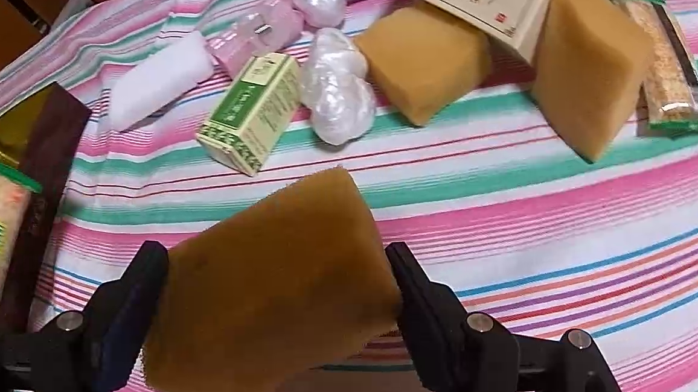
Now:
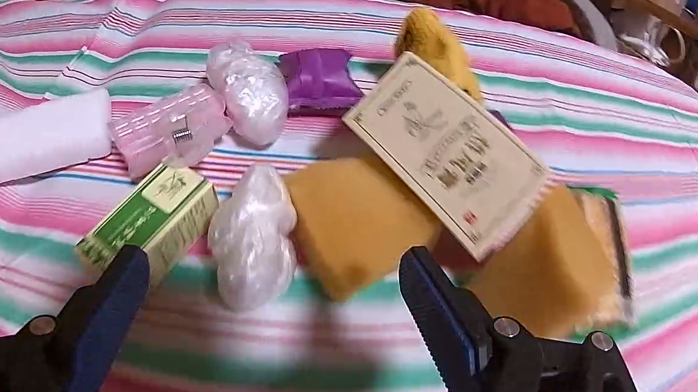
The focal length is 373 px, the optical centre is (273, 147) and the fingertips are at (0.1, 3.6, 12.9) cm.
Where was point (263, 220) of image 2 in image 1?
[335, 64]
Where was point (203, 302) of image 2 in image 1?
[311, 151]
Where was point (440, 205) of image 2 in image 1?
[474, 16]
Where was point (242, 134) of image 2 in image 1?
[315, 25]
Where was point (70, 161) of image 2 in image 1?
[182, 89]
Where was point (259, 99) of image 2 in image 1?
out of view
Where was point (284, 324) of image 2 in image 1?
[378, 151]
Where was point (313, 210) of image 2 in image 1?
[378, 52]
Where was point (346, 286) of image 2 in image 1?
[419, 102]
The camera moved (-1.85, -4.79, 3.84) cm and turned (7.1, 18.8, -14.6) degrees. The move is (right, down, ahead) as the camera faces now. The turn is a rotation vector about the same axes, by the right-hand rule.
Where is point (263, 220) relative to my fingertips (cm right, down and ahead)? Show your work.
Match in image 1: (335, 64)
Lens distortion: small
Corrected for the turn = (335, 64) rotated by (-7.1, -18.8, 14.6) degrees = (225, 114)
Shift in y = 114 - 220 = -106 px
Pixels from centre = 114 - 147 = -33 px
Depth = (focal length * move down - pixels from centre * move ahead) / shift = (373 * (-4.79) - (-33) * 3.84) / (-106) = (-1786.67 - (-126.72)) / (-106) = -1659.95 / (-106) = 15.7 cm
Right of the camera = (x - centre x) * depth / focal length = (263 - 273) * 15.7 / 373 = -0.4 cm
Down from the camera = (y - centre y) * depth / focal length = (220 - 147) * 15.7 / 373 = 3.1 cm
From the fingertips = (right, down, depth) - fingertips = (-0.4, 3.1, 15.7) - (0.1, 3.6, 12.9) = (-0.5, -0.5, 2.8) cm
Between the fingers? no
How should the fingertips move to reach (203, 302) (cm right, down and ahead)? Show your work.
Match in image 1: (311, 151)
Lens distortion: too large to triangulate
Depth by eye: about 16.1 cm
Right of the camera: about -3.2 cm
Down from the camera: about 7.2 cm
From the fingertips = (right, down, depth) - fingertips = (-3.2, 7.2, 16.1) - (0.1, 3.6, 12.9) = (-3.3, 3.6, 3.2) cm
Between the fingers? no
